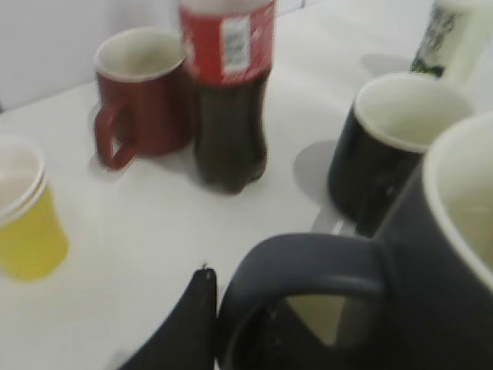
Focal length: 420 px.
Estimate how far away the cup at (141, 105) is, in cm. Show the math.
True size: about 11.0 cm
Edges: (132, 28), (147, 154)
Size in the image = sqrt((147 - 132)^2 + (154 - 28)^2) = 127 px
Distance = focal length * true size / size in the image = 420 * 11.0 / 127 = 36.4 cm
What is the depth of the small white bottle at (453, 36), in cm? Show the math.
True size: about 5.4 cm
Edges: (428, 27), (484, 47)
Size in the image = sqrt((484 - 428)^2 + (47 - 27)^2) = 59 px
Distance = focal length * true size / size in the image = 420 * 5.4 / 59 = 38.4 cm
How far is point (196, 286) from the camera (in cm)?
10.5
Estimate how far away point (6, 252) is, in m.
0.267
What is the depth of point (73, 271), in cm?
30.7
